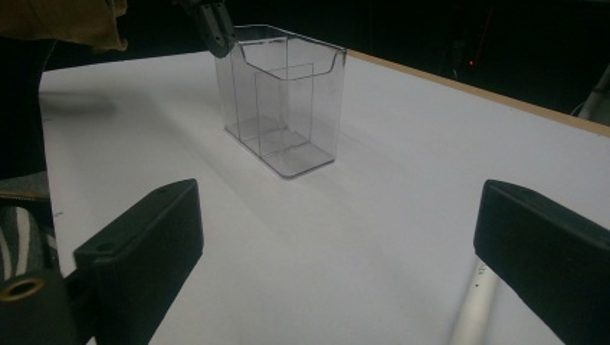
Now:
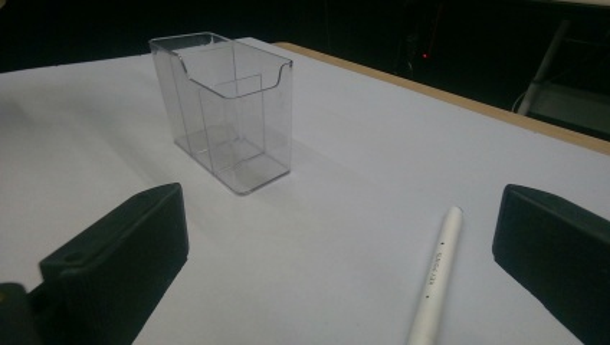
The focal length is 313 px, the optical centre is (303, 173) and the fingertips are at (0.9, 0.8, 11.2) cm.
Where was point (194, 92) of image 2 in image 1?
[251, 77]
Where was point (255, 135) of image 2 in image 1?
[302, 125]
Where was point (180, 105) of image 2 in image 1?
[235, 91]
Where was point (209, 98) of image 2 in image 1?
[265, 81]
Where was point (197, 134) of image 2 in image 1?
[248, 122]
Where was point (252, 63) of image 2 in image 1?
[305, 53]
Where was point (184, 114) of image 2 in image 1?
[238, 100]
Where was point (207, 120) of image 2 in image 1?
[260, 106]
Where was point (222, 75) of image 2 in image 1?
[276, 63]
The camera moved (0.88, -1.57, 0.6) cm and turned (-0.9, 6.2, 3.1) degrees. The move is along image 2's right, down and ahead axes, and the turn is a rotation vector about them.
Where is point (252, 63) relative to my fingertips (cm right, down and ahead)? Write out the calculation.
Same point in image 1: (305, 53)
Lens distortion: small, but there's too little parallax to triangulate reliably
Depth by eye ~ 26.9 cm
Right of the camera = (x - centre x) * depth / focal length = (252 - 303) * 26.9 / 313 = -4.4 cm
Down from the camera = (y - centre y) * depth / focal length = (63 - 173) * 26.9 / 313 = -9.5 cm
From the fingertips = (right, down, depth) - fingertips = (-4.4, -9.5, 26.9) - (0.9, 0.8, 11.2) = (-5.3, -10.3, 15.7) cm
If I closed now, would that point be between the fingertips? no
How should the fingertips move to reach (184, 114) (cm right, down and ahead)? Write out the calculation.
Same point in image 1: (238, 100)
Lens distortion: small
Corrected for the turn = (238, 100) rotated by (0.9, -6.2, -3.1) degrees = (197, 97)
Disparity in y = 97 - 114 = -17 px
Pixels from centre = 97 - 173 = -76 px
Depth = (focal length * move down - pixels from centre * move ahead) / disparity = (313 * (-1.57) - (-76) * 0.6) / (-17) = (-491.41 - (-45.6)) / (-17) = -445.81 / (-17) = 26.2 cm
Right of the camera = (x - centre x) * depth / focal length = (184 - 303) * 26.2 / 313 = -10.0 cm
Down from the camera = (y - centre y) * depth / focal length = (114 - 173) * 26.2 / 313 = -4.9 cm
From the fingertips = (right, down, depth) - fingertips = (-10.0, -4.9, 26.2) - (0.9, 0.8, 11.2) = (-10.9, -5.7, 15.0) cm
If I closed now, would that point be between the fingertips? no
